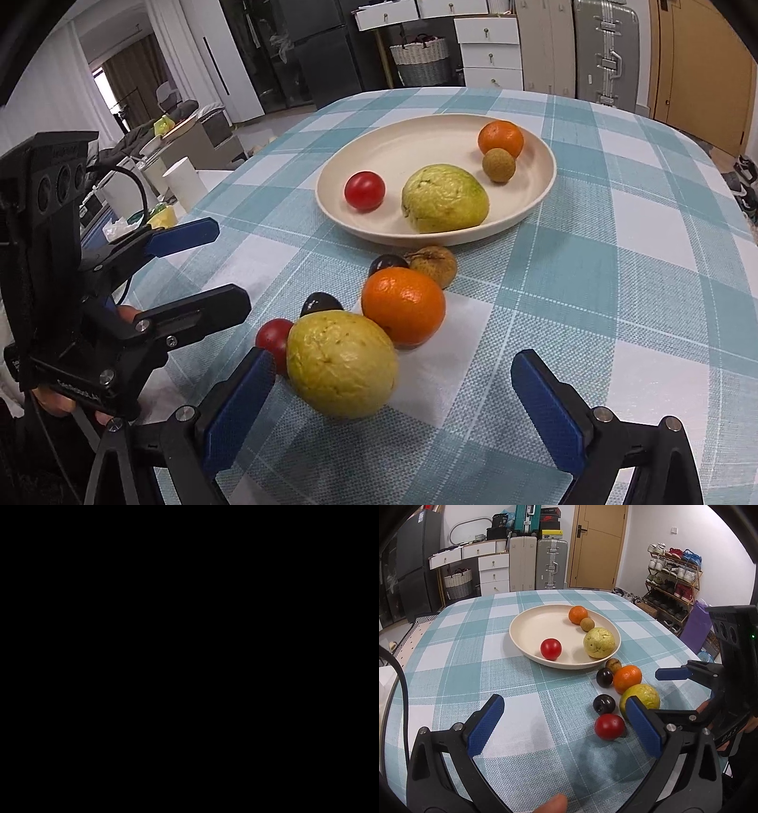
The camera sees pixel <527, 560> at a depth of 1450 millimetres.
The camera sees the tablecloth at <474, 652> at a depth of 251 millimetres.
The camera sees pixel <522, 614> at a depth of 320 millimetres.
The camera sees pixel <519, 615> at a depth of 313 millimetres.
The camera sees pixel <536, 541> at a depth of 1323 millimetres.
